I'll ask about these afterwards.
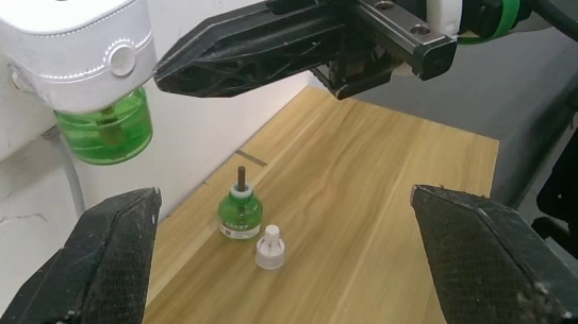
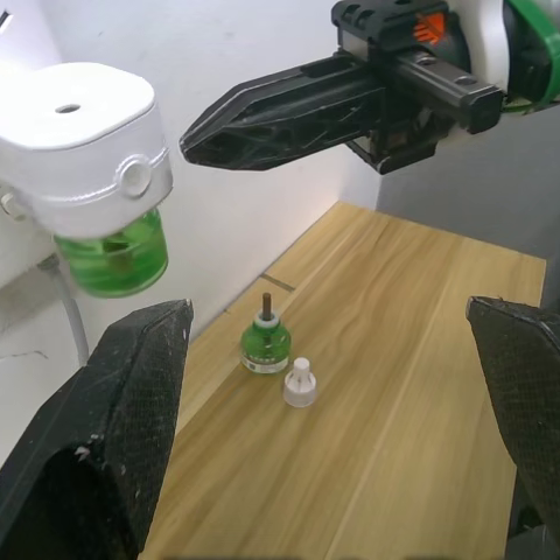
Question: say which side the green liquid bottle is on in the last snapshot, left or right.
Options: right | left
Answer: left

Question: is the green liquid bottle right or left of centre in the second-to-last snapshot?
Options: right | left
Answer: left

